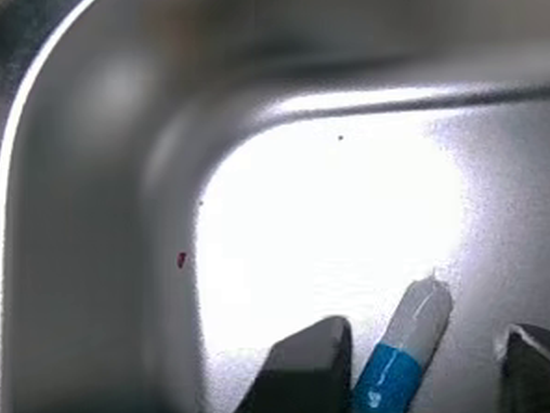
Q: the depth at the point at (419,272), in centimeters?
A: Roughly 10.8 centimeters.
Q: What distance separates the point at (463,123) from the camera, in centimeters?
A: That's 11.6 centimeters.
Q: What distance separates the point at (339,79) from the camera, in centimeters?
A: Roughly 11.7 centimeters.
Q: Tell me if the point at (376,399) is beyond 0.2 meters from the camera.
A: No.
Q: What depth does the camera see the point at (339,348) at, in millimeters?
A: It's roughly 89 millimeters from the lens.
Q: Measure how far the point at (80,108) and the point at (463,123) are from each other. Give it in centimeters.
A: My estimate is 5.8 centimeters.
